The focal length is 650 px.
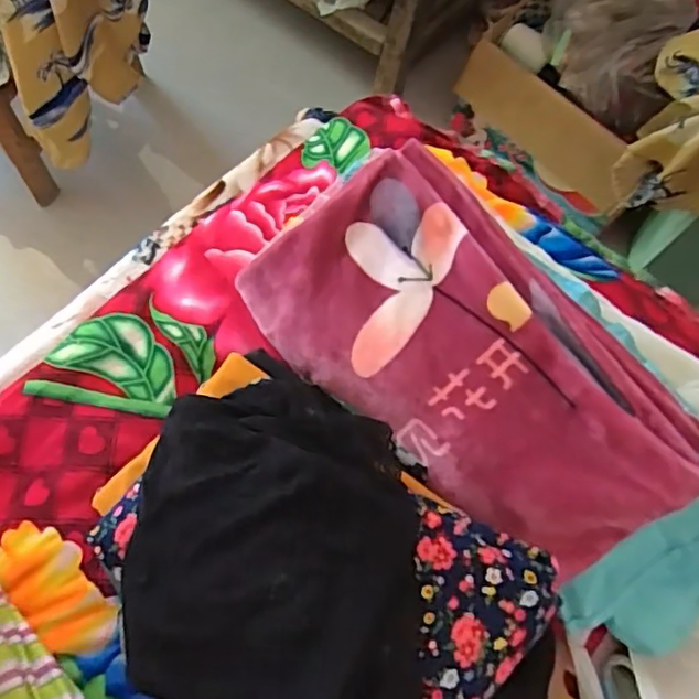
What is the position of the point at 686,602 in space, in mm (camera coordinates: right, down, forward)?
(242, 179, 550)

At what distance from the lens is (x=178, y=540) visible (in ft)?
1.395

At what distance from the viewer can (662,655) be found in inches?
21.98

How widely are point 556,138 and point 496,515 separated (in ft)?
3.008

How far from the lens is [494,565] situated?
45.5cm

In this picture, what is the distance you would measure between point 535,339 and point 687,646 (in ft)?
0.840

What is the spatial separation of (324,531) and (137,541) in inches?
4.83

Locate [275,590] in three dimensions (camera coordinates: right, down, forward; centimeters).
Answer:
(-4.6, 13.8, 40.6)

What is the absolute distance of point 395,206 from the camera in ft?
1.781

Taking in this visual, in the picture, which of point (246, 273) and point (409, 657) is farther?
point (246, 273)

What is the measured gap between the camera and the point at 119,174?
1.391 meters

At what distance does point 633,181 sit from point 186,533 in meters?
1.008

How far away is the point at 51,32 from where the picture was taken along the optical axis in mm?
873

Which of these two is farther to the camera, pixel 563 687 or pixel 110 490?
pixel 563 687

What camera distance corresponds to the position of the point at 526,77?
3.923ft

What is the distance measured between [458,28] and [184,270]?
1.030 metres

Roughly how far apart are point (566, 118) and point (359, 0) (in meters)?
0.489

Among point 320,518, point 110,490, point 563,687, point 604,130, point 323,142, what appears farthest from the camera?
point 604,130

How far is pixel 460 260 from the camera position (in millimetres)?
525

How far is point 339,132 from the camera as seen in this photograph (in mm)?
705

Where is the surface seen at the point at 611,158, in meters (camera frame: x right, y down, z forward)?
(0.445, -0.334, 1.147)

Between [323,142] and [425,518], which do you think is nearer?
[425,518]

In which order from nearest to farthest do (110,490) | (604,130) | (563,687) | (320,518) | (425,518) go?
(320,518) → (425,518) → (110,490) → (563,687) → (604,130)
